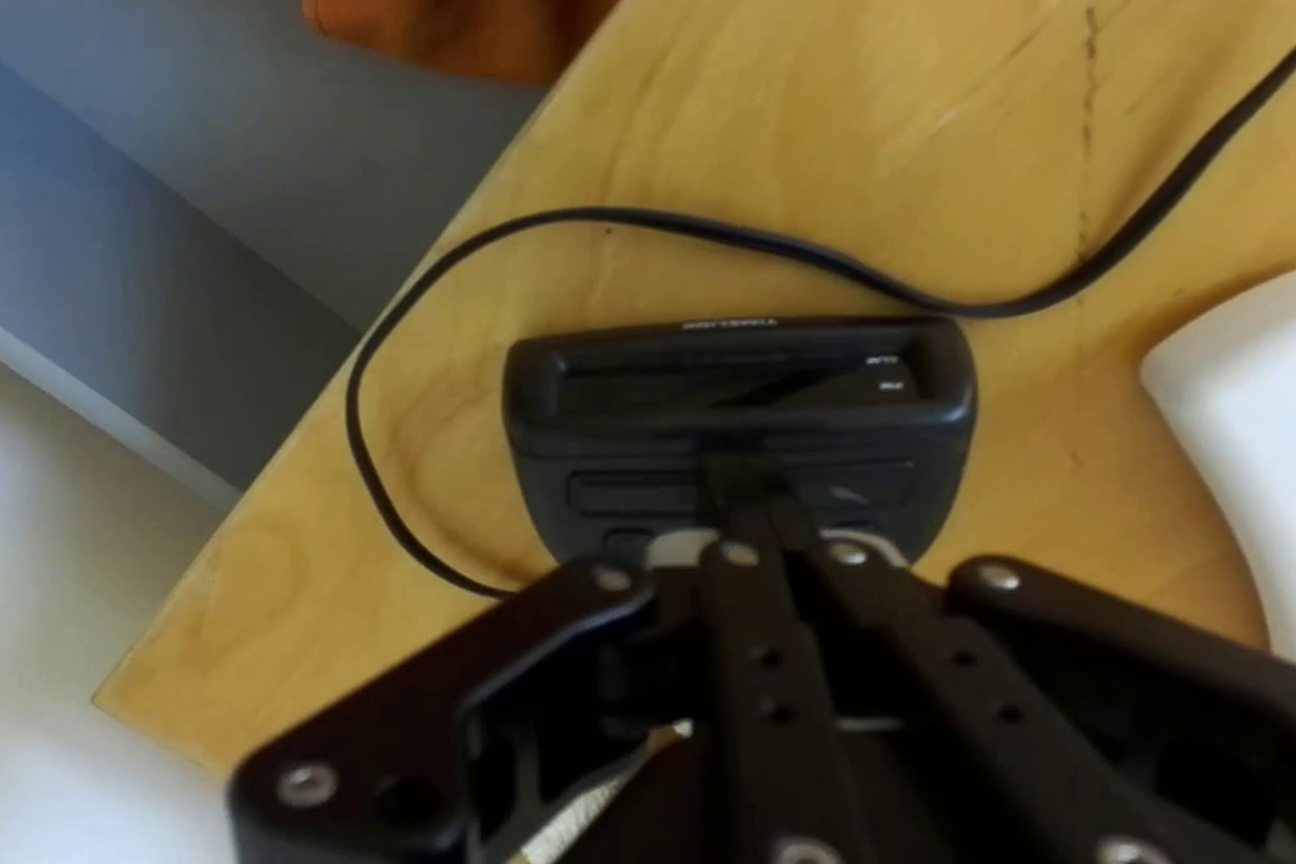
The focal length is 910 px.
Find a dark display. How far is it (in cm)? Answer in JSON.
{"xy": [734, 387], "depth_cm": 19.7}
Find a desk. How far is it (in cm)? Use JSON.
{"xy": [857, 117], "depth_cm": 19.0}
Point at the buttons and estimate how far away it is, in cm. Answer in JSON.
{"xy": [634, 494], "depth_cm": 19.3}
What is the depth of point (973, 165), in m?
0.192
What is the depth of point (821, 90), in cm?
18.9
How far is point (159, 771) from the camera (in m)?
0.342
